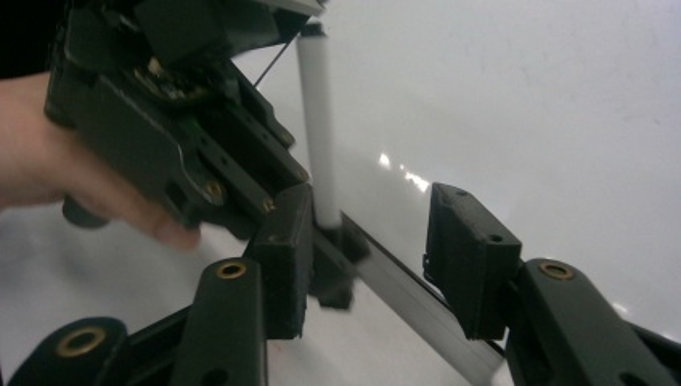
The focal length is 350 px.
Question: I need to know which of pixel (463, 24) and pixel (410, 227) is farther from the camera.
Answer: pixel (463, 24)

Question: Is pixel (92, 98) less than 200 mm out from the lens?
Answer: yep

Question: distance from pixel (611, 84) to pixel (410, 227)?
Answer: 136 mm

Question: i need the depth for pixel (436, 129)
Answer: 227 mm

